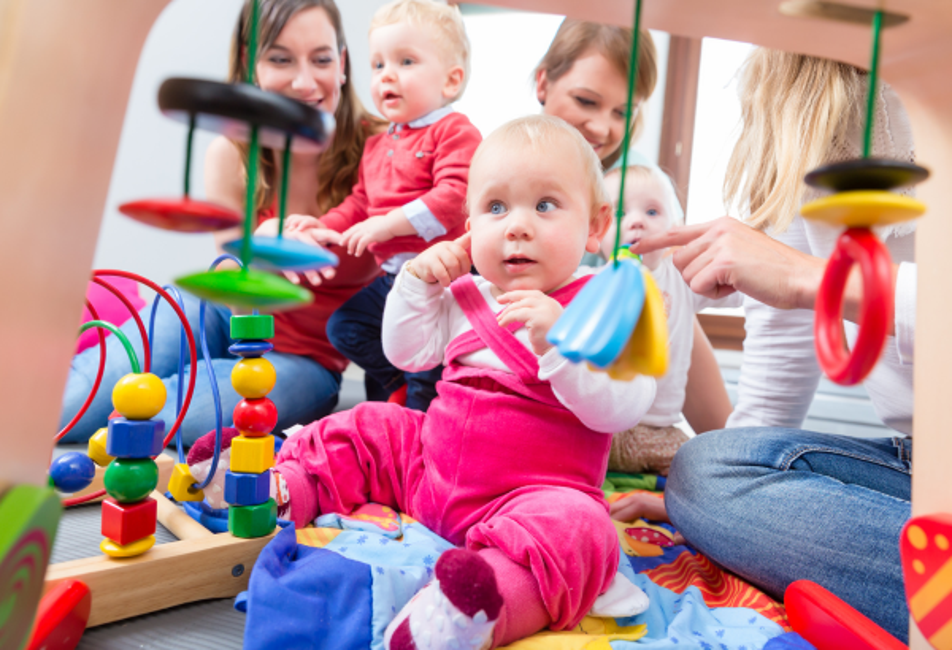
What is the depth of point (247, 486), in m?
0.66
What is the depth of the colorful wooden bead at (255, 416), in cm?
66.5
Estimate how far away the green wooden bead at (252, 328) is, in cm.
67.2
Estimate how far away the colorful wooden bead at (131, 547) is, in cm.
60.8
